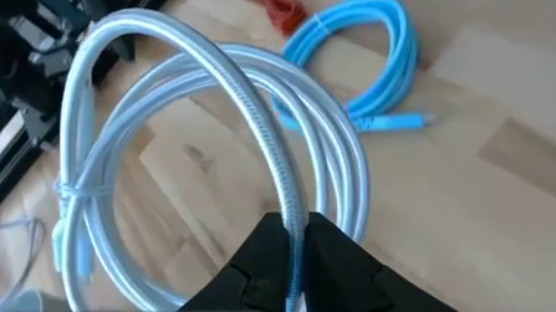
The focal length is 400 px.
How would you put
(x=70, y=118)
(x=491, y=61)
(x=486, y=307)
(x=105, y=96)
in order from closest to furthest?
1. (x=70, y=118)
2. (x=486, y=307)
3. (x=491, y=61)
4. (x=105, y=96)

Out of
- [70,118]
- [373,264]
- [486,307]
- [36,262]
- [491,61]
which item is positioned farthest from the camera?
[36,262]

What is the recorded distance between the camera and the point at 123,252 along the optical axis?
5.67 inches

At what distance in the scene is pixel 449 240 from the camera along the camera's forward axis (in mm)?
246

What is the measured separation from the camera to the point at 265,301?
0.062 metres

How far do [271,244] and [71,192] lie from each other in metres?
0.090

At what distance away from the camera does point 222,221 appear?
34.6cm

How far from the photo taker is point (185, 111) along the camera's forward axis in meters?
0.448

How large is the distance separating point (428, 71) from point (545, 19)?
3.10 inches

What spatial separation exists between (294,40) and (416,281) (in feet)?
0.770

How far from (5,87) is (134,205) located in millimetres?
270

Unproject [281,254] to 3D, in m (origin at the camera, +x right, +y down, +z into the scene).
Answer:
(0.001, 0.020, 0.080)

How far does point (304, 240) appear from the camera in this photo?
9.2 cm

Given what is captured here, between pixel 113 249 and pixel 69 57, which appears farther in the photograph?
pixel 69 57

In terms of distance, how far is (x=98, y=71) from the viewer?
0.584m

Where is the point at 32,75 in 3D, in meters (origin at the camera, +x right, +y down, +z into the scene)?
(-0.344, -0.113, 0.551)

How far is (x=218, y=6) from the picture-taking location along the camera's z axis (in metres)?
0.513

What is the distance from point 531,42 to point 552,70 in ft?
0.088

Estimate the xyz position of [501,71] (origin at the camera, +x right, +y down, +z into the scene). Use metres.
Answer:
(0.151, -0.057, 0.279)

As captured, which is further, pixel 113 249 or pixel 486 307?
pixel 486 307

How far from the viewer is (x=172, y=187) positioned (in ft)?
1.313

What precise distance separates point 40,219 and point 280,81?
1.641ft

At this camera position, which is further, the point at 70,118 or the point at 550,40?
the point at 550,40
